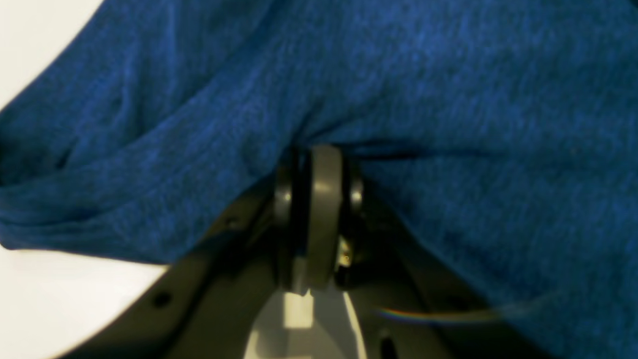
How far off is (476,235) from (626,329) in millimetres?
70

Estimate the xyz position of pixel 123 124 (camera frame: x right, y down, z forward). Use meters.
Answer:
(-0.064, -0.018, 0.109)

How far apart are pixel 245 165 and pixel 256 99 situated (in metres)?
0.022

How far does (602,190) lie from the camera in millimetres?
122

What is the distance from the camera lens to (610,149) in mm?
122

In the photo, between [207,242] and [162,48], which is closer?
[207,242]

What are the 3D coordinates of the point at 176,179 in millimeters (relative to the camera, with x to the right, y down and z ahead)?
(-47, 0, 110)

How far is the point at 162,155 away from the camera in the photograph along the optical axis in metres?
0.110

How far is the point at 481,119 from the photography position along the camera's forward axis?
0.399 ft

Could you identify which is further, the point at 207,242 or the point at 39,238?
the point at 39,238

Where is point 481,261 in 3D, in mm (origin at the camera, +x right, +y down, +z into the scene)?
(56, 28, 113)

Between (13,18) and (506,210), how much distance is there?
0.606 feet

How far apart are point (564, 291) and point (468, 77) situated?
85 millimetres

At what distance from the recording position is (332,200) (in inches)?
3.64

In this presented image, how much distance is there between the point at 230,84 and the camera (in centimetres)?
11.4

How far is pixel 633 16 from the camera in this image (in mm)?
123

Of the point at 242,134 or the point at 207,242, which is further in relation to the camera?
the point at 242,134

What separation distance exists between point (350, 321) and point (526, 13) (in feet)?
0.429

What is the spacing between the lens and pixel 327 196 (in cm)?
9.3

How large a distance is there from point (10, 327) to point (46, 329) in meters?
0.011

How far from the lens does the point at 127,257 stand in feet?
0.352
